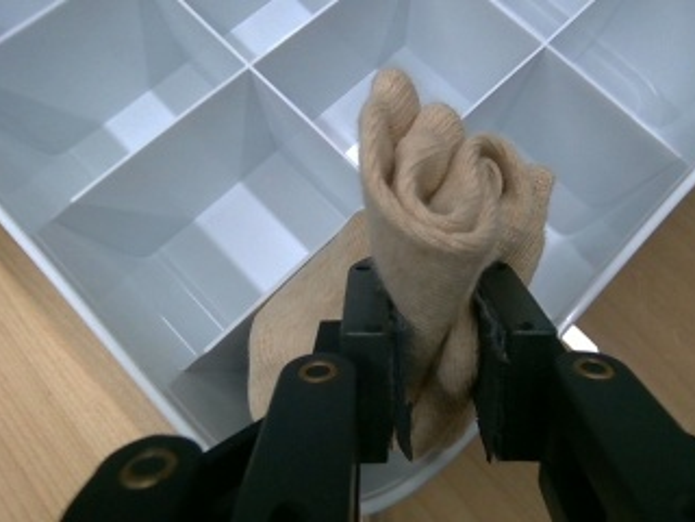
The distance between the lens and the point at [539, 98] is 17.5 cm.
The depth of the point at [11, 325] is 19.8 cm.
Measured from the camera, the closer of the point at [16, 492] and the point at [368, 370] is the point at [368, 370].
As the crow flies, the point at [146, 83] to the point at [11, 325] is 11.4 cm.
Checking the point at [689, 183] against the point at [368, 340], the one with less depth is the point at [368, 340].
Measured point to point, the point at [368, 340] and the point at [368, 370] are 0.5 cm apart.
Measured from the camera, the point at [146, 83] is 21.4 cm away.
The vector from the point at [539, 98] to the point at [16, 492] has a length of 24.4 cm.
